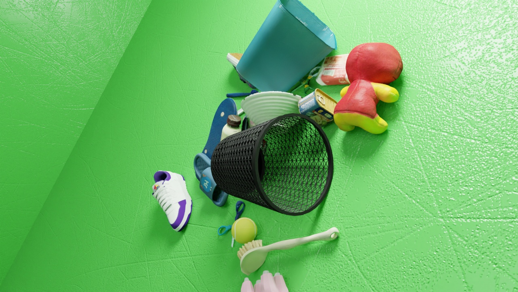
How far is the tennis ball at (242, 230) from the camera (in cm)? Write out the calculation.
Edge pixels: (243, 217), (243, 244)
Physical span parallel to the image plane ≈ 6.7 cm
Span in the image = 244 − 217 = 27 px
Focal length ≈ 370 px
Distance from the camera = focal length × physical span ÷ span in the image = 370 × 6.7 ÷ 27 = 91.8 cm
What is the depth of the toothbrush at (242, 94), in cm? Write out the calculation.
Edge pixels: (226, 96), (258, 91)
Physical span parallel to the image plane ≈ 11.1 cm
Span in the image = √((258 − 226)² + (96 − 91)²) = 32 px
Distance from the camera = focal length × physical span ÷ span in the image = 370 × 11.1 ÷ 32 = 128.3 cm
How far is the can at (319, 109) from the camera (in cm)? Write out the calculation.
Edge pixels: (300, 99), (333, 120)
Physical span parallel to the image plane ≈ 9.4 cm
Span in the image = √((333 − 300)² + (120 − 99)²) = 39 px
Distance from the camera = focal length × physical span ÷ span in the image = 370 × 9.4 ÷ 39 = 89.2 cm
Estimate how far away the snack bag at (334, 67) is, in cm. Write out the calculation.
Edge pixels: (315, 80), (348, 80)
Physical span parallel to the image plane ≈ 8.4 cm
Span in the image = 348 − 315 = 33 px
Distance from the camera = focal length × physical span ÷ span in the image = 370 × 8.4 ÷ 33 = 94.2 cm
